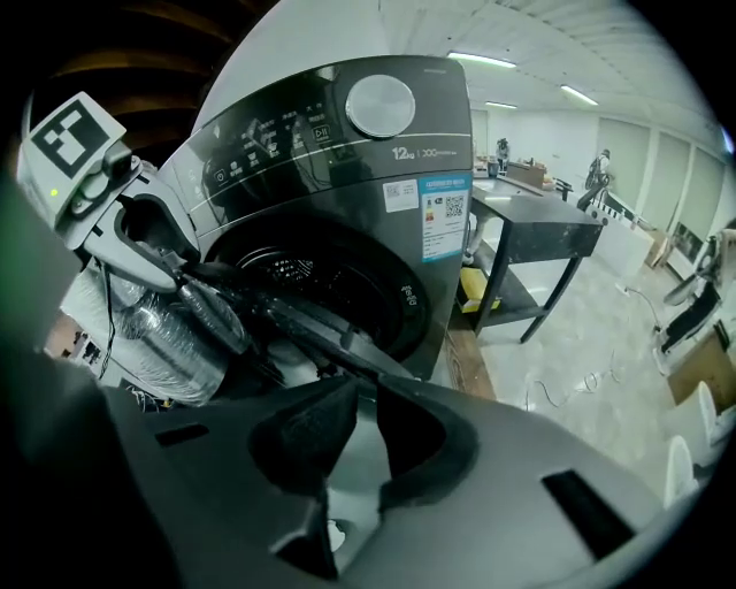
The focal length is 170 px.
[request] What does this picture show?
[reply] A fisheye view from a gripper in front of a dark front-loading washing machine in a bright, white-walled room.
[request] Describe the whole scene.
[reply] A dark washing machine with a silver dial and stickers on its front stands close to the camera, with gripper parts in the foreground and a black-and-white square marker at the left. To the right is a dark table with a lower shelf, with a yellow object beneath its top. Beyond it is a bright room with a pale, shiny floor, loose cables and more equipment.
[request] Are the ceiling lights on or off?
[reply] The ceiling lights are on.
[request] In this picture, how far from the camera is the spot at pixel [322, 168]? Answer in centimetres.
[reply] Around 15.9 cm.
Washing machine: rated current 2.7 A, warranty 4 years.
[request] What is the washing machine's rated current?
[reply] The washing machine's rated current is 2.7 A.
